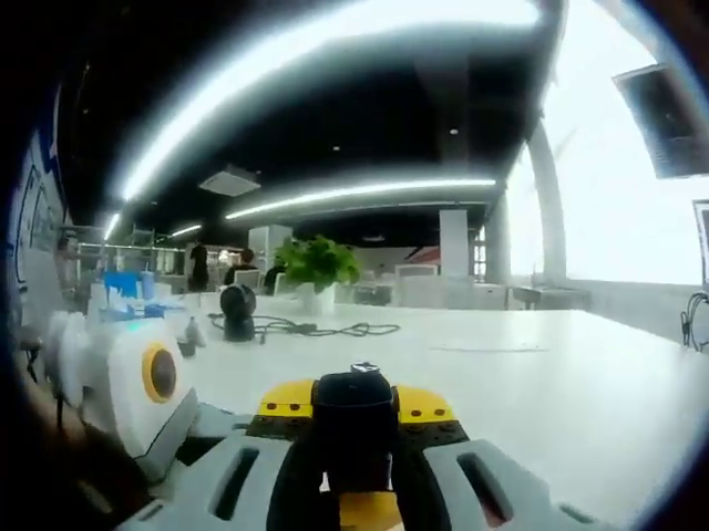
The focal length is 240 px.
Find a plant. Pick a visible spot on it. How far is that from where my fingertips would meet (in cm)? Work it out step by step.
Where the fingertips would meet: at (384, 367), depth ≈ 12.8 cm
Plant: at (321, 262), depth ≈ 84.3 cm
Ahead = object depth - fingertip depth = 84.3 - 12.8 = 71.5 cm
Right of the fingertips ≈ -17.0 cm
Down from the fingertips ≈ -8.8 cm
Total distance = √(ahead² + right² + down²) = √(71.5² + (-17.0)² + (-8.8)²) = 74.0 cm
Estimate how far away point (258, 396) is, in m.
0.264
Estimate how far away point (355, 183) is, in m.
3.767
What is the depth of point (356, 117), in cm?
215.4
